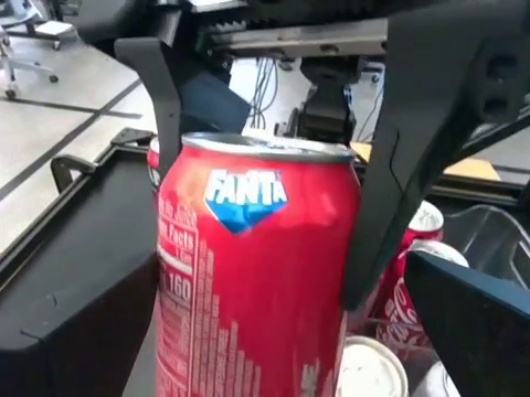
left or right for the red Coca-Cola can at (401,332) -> right
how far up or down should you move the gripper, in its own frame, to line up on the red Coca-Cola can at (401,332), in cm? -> down by 17.6 centimetres
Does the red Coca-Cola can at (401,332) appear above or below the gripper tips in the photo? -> below
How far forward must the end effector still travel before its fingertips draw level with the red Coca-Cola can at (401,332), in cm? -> 17.8 centimetres
